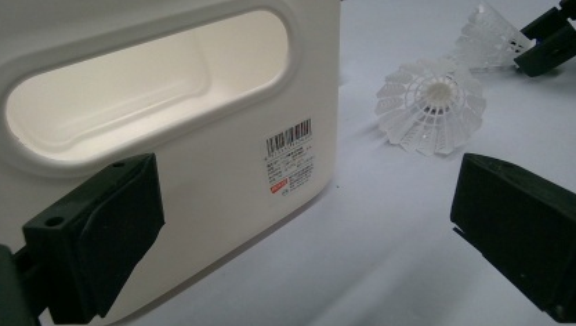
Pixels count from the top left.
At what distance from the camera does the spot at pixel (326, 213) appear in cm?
It's about 17.4 centimetres away.
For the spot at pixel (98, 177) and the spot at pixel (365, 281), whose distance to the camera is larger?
That's the spot at pixel (365, 281).
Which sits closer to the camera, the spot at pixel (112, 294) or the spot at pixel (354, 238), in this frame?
The spot at pixel (112, 294) is closer to the camera.
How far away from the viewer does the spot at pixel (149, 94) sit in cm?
31.1 centimetres, roughly.
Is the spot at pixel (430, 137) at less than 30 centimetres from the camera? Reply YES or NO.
YES
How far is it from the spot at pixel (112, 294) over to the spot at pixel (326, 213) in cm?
About 12.5 centimetres apart.
